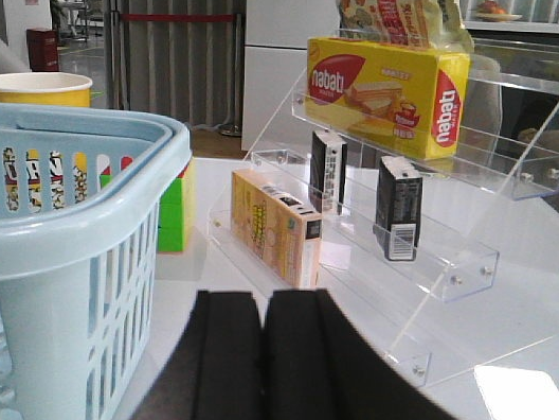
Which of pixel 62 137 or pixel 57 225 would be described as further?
pixel 62 137

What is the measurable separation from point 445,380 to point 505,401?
43mm

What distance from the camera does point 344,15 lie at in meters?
0.573

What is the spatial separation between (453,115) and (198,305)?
401 mm

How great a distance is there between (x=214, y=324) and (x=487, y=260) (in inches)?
13.53

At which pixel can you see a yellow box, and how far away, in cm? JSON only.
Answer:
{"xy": [276, 224], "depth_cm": 52.0}

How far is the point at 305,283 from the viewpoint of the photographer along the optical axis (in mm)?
505

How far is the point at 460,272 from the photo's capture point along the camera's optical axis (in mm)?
386

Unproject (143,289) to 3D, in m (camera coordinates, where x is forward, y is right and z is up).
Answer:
(0.371, -0.097, -0.056)

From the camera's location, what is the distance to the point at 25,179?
0.409 meters

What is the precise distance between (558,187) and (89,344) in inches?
13.78

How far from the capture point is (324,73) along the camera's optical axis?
1.840 feet

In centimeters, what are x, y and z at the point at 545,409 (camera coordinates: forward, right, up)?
(40.3, 19.5, -14.6)

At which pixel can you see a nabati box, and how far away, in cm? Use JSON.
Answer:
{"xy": [383, 89], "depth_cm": 48.7}

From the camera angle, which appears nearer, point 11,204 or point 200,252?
point 11,204

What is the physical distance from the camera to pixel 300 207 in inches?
19.67

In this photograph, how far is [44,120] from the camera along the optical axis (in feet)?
1.294

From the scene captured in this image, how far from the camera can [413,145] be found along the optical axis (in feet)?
1.540

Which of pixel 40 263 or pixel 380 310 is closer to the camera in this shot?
pixel 40 263
